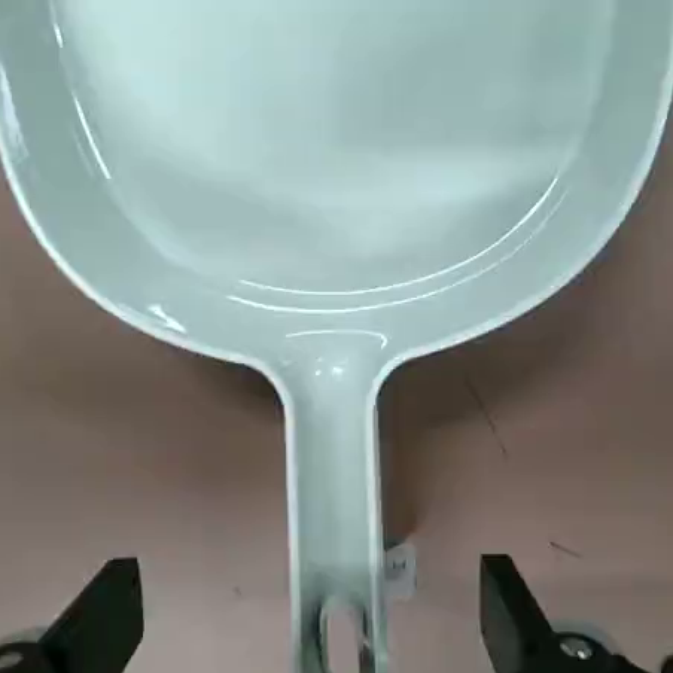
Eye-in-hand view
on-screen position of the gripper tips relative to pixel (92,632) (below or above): above
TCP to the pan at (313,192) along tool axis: 86mm
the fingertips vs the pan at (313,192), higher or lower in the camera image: lower
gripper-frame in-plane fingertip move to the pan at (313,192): left by 5mm, up by 112mm
